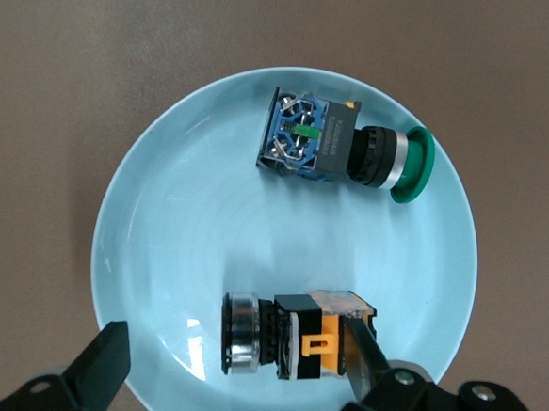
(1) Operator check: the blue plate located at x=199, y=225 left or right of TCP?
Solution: left
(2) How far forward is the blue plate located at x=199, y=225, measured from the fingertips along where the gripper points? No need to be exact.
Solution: roughly 2 cm
